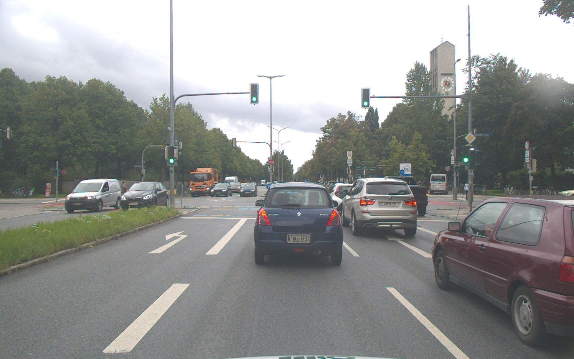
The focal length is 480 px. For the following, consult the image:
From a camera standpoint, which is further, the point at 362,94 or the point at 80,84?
the point at 80,84

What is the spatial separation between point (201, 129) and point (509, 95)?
42.5 metres

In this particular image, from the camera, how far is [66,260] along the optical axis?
9294 mm

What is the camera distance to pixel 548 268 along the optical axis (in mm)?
4428

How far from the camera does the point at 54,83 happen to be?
60.2 m

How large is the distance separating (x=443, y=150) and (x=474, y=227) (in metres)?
72.2

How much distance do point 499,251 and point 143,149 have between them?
62443 mm

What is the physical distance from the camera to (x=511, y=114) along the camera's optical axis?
55.2 metres

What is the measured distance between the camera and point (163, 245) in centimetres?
1168

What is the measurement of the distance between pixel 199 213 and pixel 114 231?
998 centimetres

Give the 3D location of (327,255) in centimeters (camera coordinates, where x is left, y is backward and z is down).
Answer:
(-67, -902, 141)

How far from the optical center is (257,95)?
24.0 meters

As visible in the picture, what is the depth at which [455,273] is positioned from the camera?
6.72 metres

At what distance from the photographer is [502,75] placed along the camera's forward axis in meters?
61.0

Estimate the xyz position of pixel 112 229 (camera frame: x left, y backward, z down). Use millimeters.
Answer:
(4794, -12916, 1339)

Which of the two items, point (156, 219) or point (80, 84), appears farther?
point (80, 84)

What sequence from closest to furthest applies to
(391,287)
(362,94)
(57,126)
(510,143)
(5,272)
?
1. (391,287)
2. (5,272)
3. (362,94)
4. (510,143)
5. (57,126)

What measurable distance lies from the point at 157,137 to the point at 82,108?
987cm

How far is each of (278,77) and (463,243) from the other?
48620 millimetres

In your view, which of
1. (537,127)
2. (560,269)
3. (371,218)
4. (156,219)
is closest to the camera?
(560,269)

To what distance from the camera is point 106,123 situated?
62.2m

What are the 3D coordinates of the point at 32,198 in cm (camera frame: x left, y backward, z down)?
(2889, -5378, 237)
